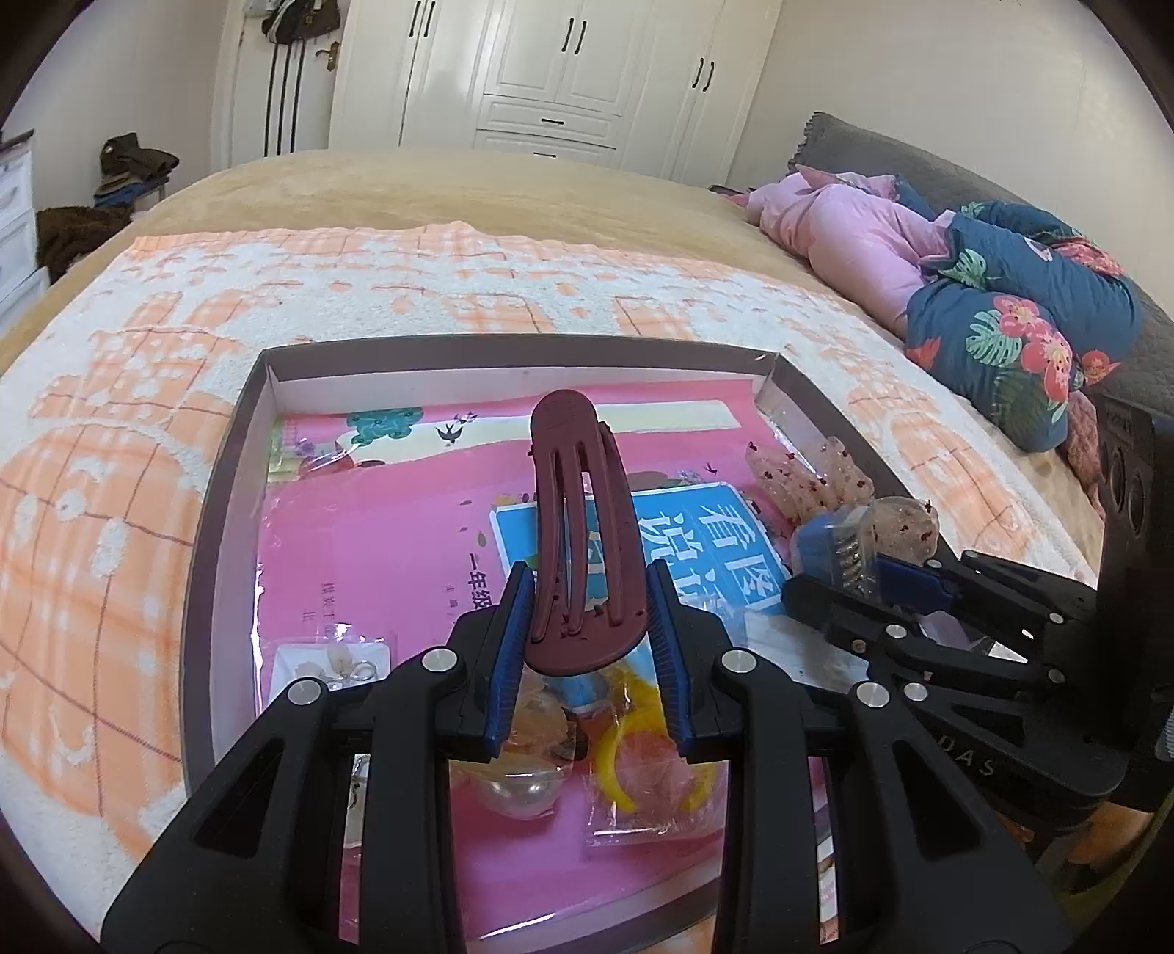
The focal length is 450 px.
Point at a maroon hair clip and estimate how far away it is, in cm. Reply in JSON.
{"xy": [572, 641], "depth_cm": 10.7}
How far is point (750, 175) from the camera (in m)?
2.17
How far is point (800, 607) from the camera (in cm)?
14.6
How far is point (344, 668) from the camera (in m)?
0.11
